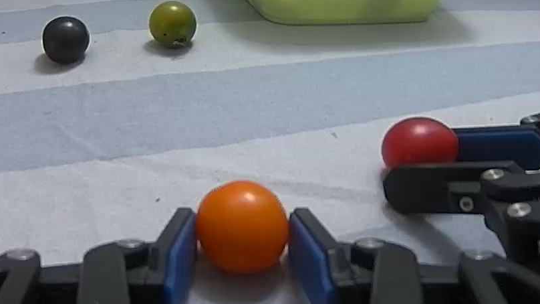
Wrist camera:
Measuring in pixels up from the bottom edge of the photo, is the red tomato at column 418, row 140 at a greater height than the green fruit at column 172, row 25?
1. yes
2. no
=> 2.
For an observer way out past the green fruit at column 172, row 25 and the red tomato at column 418, row 140, facing the camera, which would be the background object, the red tomato at column 418, row 140 or the green fruit at column 172, row 25?
1. the red tomato
2. the green fruit
=> 1.
If this image were a map with north pointing up, which of the green fruit at column 172, row 25 or the red tomato at column 418, row 140 would lie further north?
1. the red tomato
2. the green fruit
=> 2.
A crop window is centered on the black fruit at column 65, row 40. To re-center it on the orange tomato at column 242, row 226, which way should it slide, left or right?
1. left
2. right
=> 2.
To line the black fruit at column 65, row 40 up vertically with the orange tomato at column 242, row 226 in the picture, must the black fruit at column 65, row 40 slide to the right?
1. no
2. yes
=> 2.
If a push sent the green fruit at column 172, row 25 sliding toward the red tomato at column 418, row 140, which direction would it head from the camera's viewpoint, right or left?
1. left
2. right
=> 2.
